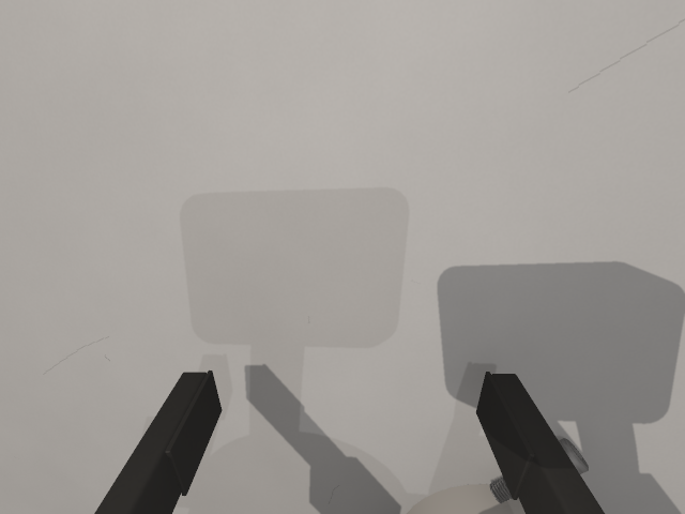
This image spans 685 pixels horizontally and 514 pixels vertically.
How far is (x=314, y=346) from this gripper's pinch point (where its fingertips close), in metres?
0.019

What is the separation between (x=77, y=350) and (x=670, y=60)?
190 millimetres

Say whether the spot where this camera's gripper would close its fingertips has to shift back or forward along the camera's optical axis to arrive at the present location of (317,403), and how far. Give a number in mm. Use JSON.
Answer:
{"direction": "forward", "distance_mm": 19}

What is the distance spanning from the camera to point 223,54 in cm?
7.7

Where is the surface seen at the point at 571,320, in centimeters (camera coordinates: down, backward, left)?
(1.8, -8.8, -6.4)

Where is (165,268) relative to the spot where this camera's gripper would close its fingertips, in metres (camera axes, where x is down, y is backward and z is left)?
(-0.035, -0.009, 0.058)

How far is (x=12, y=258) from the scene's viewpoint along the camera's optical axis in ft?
0.346

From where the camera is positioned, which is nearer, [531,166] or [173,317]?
[531,166]

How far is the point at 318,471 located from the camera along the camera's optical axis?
0.394 feet

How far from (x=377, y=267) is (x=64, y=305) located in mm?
109

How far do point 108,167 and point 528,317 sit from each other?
0.420 feet

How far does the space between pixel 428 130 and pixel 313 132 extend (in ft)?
0.095

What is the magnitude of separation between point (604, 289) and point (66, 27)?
0.156 meters

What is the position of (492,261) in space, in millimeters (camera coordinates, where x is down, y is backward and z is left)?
(1, -86, -41)

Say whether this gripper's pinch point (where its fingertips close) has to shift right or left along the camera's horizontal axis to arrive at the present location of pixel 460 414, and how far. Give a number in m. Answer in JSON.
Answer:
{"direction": "right", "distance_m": 0.037}

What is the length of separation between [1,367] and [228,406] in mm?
93

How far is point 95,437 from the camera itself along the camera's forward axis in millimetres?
130

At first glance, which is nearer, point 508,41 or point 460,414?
point 508,41

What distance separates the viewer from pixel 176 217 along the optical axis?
0.306 feet

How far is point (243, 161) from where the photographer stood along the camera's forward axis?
0.085 meters

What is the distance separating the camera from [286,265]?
0.094m

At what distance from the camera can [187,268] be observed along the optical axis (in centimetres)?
9.8

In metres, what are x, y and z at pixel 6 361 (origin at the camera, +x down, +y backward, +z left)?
(0.040, -0.122, 0.130)

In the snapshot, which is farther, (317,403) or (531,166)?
(317,403)

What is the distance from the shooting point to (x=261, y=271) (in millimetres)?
95
